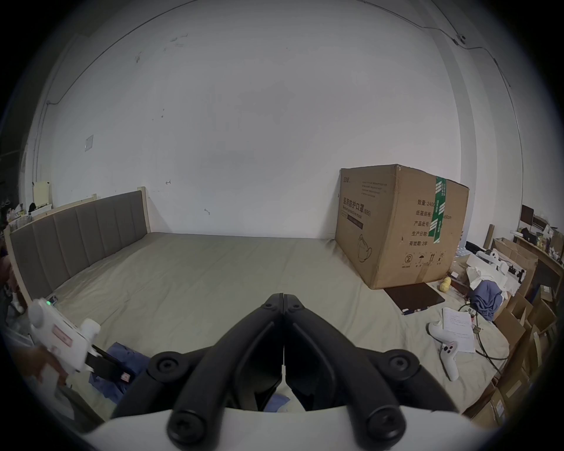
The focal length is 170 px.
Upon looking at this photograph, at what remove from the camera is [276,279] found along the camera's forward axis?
665mm

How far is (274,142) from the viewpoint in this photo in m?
1.003

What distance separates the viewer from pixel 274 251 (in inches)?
37.00

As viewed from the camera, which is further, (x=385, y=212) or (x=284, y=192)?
(x=284, y=192)

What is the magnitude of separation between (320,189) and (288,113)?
0.562 meters

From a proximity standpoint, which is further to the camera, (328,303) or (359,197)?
(359,197)

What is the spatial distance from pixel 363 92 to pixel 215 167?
1208mm

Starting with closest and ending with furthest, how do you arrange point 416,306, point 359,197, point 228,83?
point 416,306 < point 359,197 < point 228,83

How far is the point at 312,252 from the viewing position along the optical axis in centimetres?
94.4

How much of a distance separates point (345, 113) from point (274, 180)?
0.699 meters

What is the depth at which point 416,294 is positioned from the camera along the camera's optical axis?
52.3 cm

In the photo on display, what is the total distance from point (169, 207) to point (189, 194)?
0.222 metres

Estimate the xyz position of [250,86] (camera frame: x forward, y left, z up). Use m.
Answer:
(0.876, 0.214, 0.959)

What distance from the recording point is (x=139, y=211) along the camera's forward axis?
1007mm

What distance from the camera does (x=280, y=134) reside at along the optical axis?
98.7cm

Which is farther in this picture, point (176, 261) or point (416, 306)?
point (176, 261)

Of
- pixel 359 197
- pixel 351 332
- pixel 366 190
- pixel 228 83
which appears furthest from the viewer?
pixel 228 83

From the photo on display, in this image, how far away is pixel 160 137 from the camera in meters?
0.952

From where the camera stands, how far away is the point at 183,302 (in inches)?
18.65

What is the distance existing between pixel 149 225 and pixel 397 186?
167.1 cm

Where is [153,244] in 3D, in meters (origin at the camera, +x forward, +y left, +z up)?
(0.902, 0.858, -0.124)

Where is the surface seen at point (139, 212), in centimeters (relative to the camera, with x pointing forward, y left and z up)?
(100.2, 112.5, 10.4)

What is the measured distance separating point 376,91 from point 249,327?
4.924 ft
